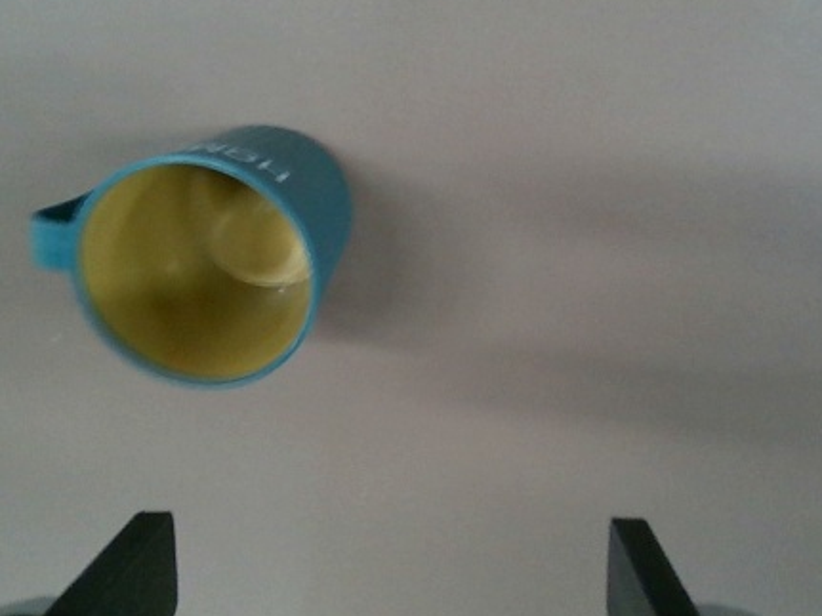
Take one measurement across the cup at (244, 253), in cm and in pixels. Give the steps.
Physical size ≈ 10.8 cm
Endpoints: (87, 308), (351, 216)
Size in pixels = √((351 - 87)² + (308 - 216)²) = 280 px
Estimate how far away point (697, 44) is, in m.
0.30
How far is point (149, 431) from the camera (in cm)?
36.5
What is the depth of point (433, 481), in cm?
36.7
